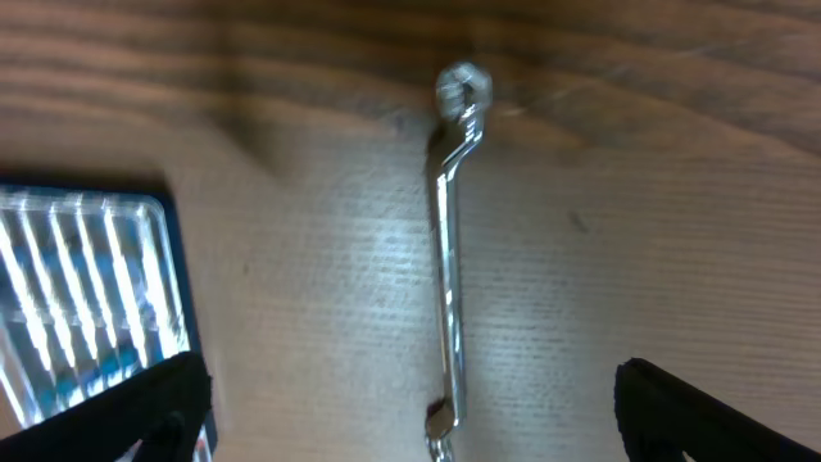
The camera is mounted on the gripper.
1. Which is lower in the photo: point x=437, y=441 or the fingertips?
point x=437, y=441
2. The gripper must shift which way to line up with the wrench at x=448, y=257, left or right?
right
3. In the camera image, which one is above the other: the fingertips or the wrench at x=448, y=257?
the wrench at x=448, y=257
